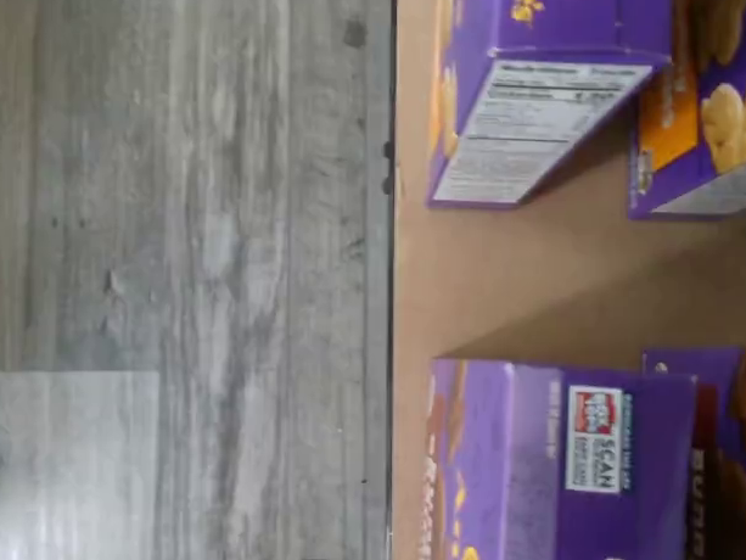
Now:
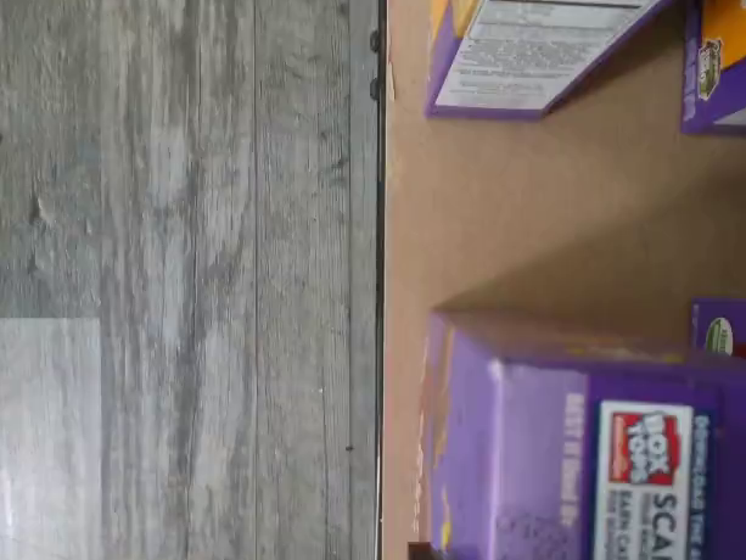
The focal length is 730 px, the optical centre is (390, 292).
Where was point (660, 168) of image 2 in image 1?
[611, 247]
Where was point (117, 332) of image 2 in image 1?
[172, 382]
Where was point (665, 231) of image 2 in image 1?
[617, 296]
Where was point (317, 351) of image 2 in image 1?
[337, 398]
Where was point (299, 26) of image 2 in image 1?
[325, 135]
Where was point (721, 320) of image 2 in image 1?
[660, 364]
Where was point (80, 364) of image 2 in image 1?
[141, 409]
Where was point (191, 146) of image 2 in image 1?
[237, 230]
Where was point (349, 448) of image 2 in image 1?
[364, 481]
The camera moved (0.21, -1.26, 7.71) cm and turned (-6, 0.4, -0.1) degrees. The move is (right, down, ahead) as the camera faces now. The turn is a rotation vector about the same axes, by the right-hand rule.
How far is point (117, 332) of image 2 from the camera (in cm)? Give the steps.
Same point in image 1: (172, 382)
Lens distortion: small
Corrected for the turn = (172, 382) rotated by (6, -0.4, 0.1) degrees = (168, 305)
Shift in x = 168 − 117 = 51 px
Pixels from centre = 168 − 390 = -222 px
Depth = (focal length × move right − pixels from centre × move ahead) ÷ shift = (730 × 0.21 − (-222) × 7.71) ÷ 51 = (153.3 − (-1711.62)) ÷ 51 = 1864.92 ÷ 51 = 36.6 cm
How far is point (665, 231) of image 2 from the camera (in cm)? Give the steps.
Same point in image 1: (617, 296)
Lens distortion: small
Corrected for the turn = (617, 296) rotated by (6, -0.4, 0.1) degrees = (613, 220)
Shift in x = 613 − 665 = -52 px
Pixels from centre = 613 − 390 = 223 px
Depth = (focal length × move right − pixels from centre × move ahead) ÷ shift = (730 × 0.21 − 223 × 7.71) ÷ (-52) = (153.3 − 1719.33) ÷ (-52) = -1566.03 ÷ (-52) = 30.1 cm
